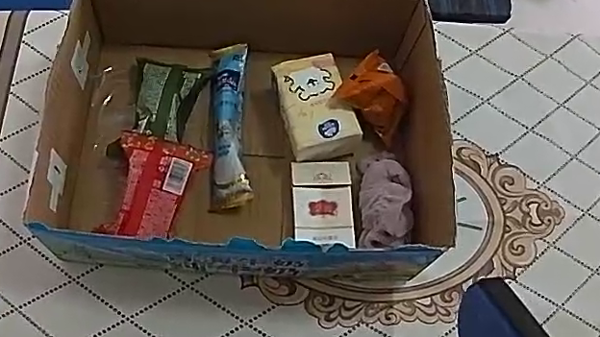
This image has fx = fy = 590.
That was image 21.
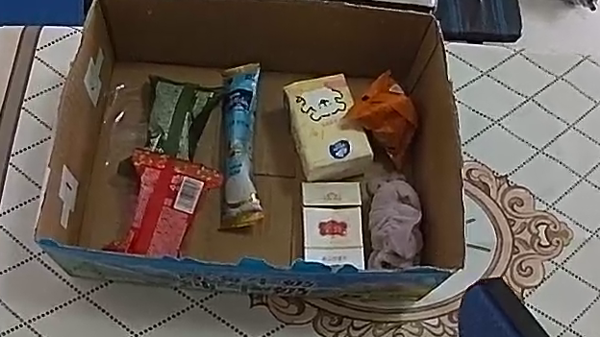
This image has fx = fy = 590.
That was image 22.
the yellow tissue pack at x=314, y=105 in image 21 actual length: 0.104 meters
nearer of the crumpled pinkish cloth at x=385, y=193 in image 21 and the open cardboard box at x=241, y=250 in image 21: the open cardboard box
